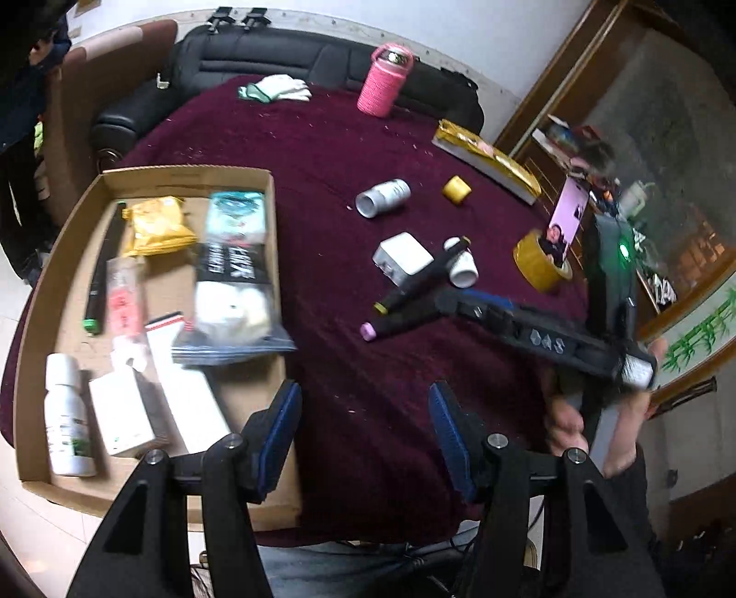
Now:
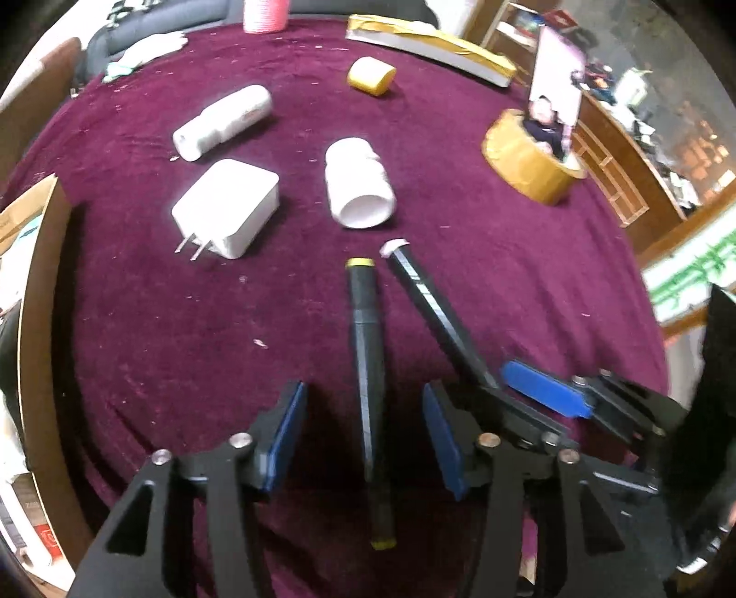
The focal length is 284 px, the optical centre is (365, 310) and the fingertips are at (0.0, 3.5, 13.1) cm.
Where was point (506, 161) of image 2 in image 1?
[526, 264]
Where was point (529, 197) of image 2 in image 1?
[535, 288]
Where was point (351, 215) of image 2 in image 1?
[458, 279]
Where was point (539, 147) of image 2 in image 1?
[547, 257]
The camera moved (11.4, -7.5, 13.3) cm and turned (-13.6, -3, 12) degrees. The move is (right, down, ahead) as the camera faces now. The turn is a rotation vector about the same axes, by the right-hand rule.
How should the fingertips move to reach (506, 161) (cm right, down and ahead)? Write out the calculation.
Match in image 1: (526, 264)
Lens distortion: too large to triangulate
Depth ≈ 21.9 cm
Right of the camera ≈ 13.5 cm
Down from the camera ≈ -14.2 cm
Offset = (right, down, depth) − fingertips = (13.5, -14.2, 21.9) − (0.0, 3.5, 13.1) = (13.5, -17.7, 8.8) cm
Between the fingers? no
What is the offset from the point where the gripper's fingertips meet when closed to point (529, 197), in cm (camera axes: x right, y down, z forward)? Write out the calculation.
Match in image 1: (535, 288)
Lens distortion: too large to triangulate
Depth ≈ 23.0 cm
Right of the camera ≈ 16.3 cm
Down from the camera ≈ -11.2 cm
Offset = (right, down, depth) − fingertips = (16.3, -11.2, 23.0) − (0.0, 3.5, 13.1) = (16.3, -14.7, 9.9) cm
Between the fingers? no
